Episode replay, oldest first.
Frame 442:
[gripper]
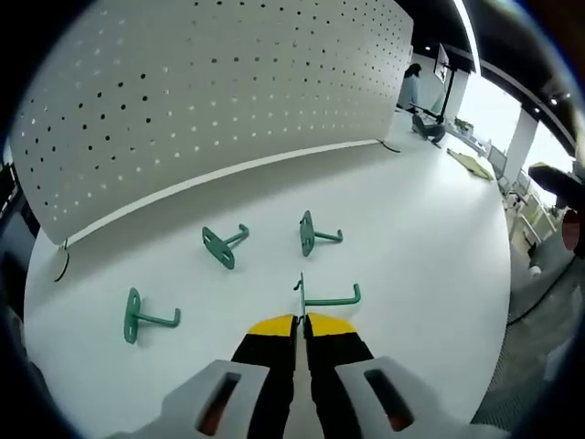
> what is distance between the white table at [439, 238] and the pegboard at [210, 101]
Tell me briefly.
33.0 centimetres
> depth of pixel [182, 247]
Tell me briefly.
I'd say 15.9 centimetres.
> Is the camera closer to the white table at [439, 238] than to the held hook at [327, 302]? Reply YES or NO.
NO.
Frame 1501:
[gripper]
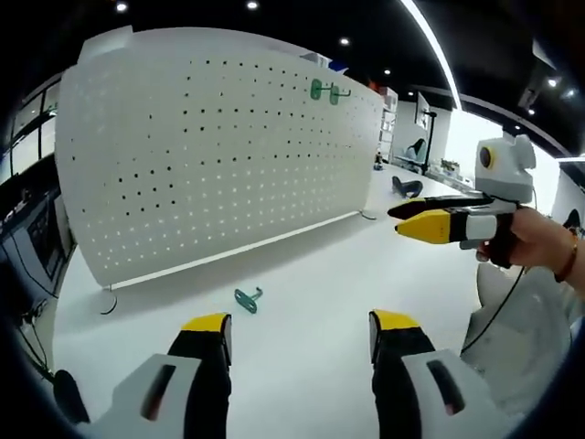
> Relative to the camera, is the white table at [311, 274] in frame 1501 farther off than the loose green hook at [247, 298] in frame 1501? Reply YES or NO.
YES.
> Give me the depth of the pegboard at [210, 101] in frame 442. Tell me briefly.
Looks like 16.9 centimetres.
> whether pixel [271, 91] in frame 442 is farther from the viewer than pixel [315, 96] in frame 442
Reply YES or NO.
NO.
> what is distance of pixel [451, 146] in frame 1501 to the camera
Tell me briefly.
355.3 centimetres.
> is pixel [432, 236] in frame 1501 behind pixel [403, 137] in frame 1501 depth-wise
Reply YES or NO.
NO.
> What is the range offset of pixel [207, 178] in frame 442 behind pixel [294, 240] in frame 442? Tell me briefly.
Pixel [207, 178] in frame 442 sits 5.2 centimetres further back.
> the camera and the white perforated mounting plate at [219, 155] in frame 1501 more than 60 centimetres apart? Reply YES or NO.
NO.
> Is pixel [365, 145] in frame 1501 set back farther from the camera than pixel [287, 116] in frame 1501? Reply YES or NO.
YES.
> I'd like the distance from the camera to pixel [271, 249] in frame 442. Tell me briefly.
It's roughly 17.2 centimetres from the lens.
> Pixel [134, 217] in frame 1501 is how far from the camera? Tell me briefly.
Maybe 21.0 centimetres.
